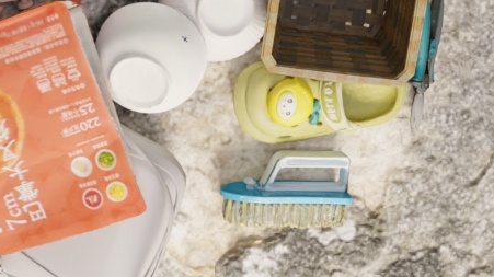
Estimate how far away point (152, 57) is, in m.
0.955
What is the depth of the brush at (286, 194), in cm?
105.3
